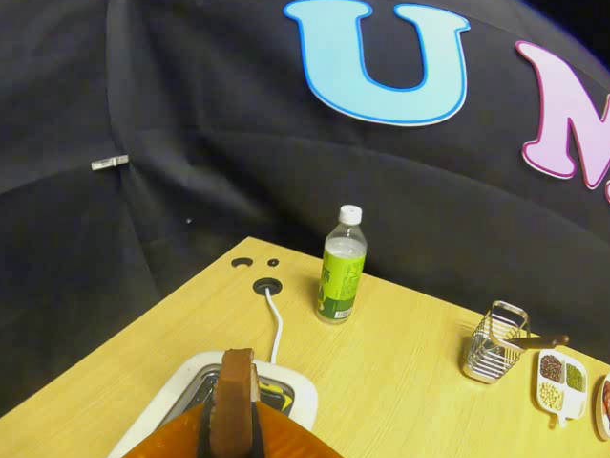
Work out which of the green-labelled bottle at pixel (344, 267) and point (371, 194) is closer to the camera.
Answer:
Should be the green-labelled bottle at pixel (344, 267).
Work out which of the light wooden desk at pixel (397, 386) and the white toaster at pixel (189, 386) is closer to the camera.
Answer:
Should be the white toaster.
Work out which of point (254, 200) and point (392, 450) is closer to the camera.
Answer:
Should be point (392, 450).
